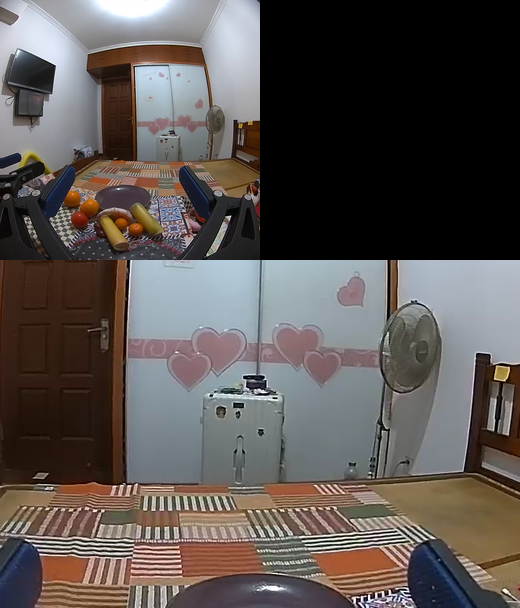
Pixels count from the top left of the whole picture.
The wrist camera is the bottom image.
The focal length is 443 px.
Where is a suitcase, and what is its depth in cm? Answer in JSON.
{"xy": [241, 434], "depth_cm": 199.4}
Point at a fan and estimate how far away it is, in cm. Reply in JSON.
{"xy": [407, 355], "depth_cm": 190.9}
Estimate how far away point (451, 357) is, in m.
1.932
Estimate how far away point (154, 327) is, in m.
2.250
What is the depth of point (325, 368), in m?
2.405
